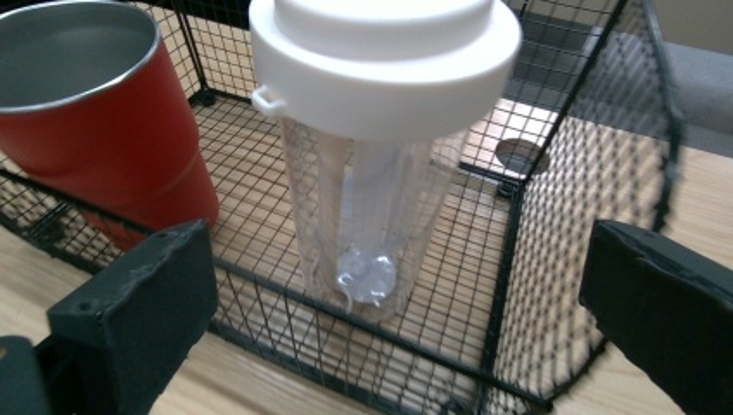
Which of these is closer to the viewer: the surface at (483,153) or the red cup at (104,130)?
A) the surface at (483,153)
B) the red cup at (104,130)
B)

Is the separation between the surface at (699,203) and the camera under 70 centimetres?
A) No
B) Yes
B)

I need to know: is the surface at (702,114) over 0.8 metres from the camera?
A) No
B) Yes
B)

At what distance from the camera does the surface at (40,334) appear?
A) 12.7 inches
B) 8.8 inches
B)

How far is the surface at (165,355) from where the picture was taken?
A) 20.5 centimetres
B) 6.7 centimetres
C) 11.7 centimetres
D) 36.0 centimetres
B)

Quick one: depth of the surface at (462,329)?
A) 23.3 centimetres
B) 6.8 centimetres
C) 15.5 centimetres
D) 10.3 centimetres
A)

